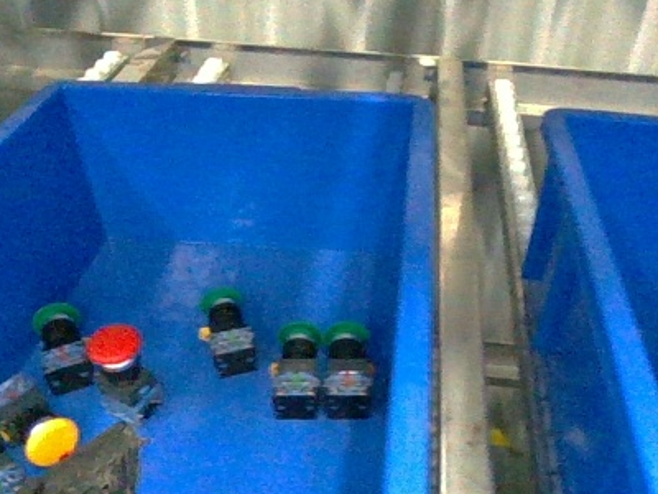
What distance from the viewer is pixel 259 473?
1.558ft

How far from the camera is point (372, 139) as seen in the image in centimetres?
65.3

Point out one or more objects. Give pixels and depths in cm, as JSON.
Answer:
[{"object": "yellow button", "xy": [50, 440], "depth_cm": 46.6}, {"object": "red button", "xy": [115, 344], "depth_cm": 51.2}]

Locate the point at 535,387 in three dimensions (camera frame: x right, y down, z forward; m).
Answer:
(0.168, 0.114, 0.521)

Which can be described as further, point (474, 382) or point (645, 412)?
point (474, 382)

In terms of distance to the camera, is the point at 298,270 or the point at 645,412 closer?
the point at 645,412

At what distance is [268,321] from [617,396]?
35.0cm

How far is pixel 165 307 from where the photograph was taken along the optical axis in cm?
63.3

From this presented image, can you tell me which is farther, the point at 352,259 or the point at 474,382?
the point at 352,259

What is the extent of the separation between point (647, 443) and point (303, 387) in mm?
276

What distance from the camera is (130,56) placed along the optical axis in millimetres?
1003

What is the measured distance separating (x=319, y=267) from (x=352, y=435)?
21.9 centimetres

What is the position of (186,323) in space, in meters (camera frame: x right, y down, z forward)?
(-0.133, 0.072, 0.614)

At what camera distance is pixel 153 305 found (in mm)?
636

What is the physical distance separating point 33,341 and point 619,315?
0.48 m

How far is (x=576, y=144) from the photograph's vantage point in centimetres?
62.0

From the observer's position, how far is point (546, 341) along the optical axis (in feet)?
1.75

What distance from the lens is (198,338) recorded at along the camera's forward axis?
0.60 meters
